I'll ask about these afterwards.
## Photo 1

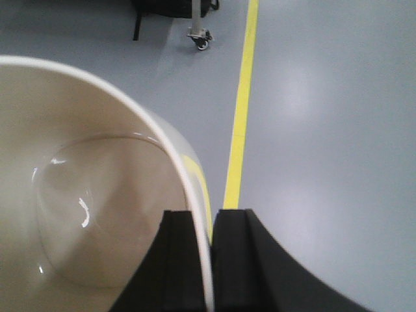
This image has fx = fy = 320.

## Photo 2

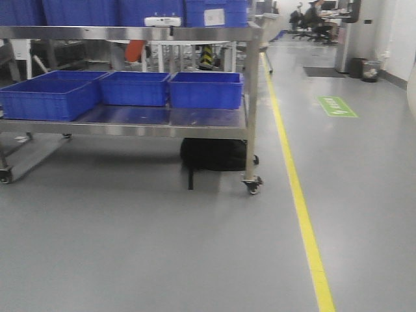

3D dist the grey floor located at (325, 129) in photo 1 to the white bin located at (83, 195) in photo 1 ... 1366mm
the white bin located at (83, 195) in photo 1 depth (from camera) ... 210mm
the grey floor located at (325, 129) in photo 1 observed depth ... 1432mm
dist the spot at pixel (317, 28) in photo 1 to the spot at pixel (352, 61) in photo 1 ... 310mm
